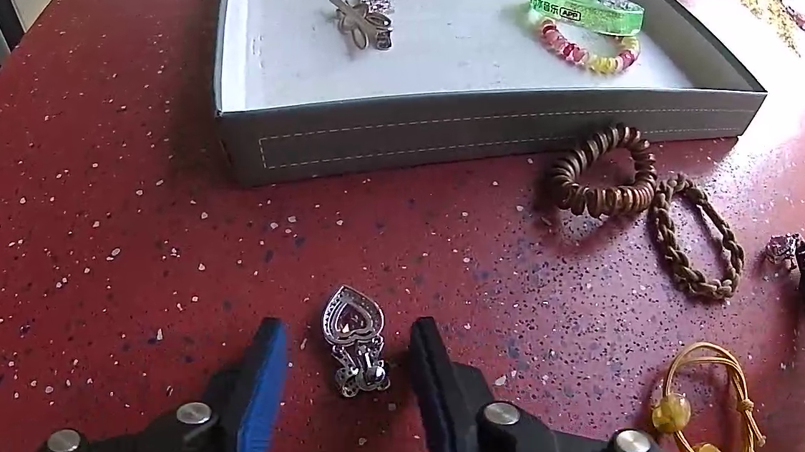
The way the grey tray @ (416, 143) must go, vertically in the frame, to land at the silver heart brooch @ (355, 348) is down.
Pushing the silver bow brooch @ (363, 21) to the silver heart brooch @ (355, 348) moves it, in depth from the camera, closer
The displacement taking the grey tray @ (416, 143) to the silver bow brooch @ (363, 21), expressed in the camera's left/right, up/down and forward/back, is 1.7 cm left, 7.4 cm up and 5.6 cm forward.
